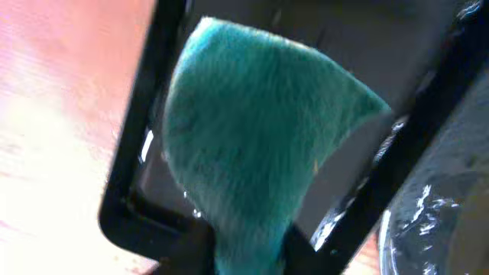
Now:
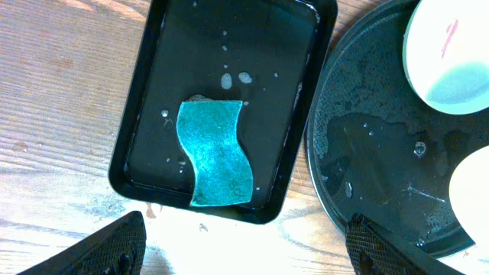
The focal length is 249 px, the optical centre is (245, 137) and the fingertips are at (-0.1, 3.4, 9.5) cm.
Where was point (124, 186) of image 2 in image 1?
[121, 230]
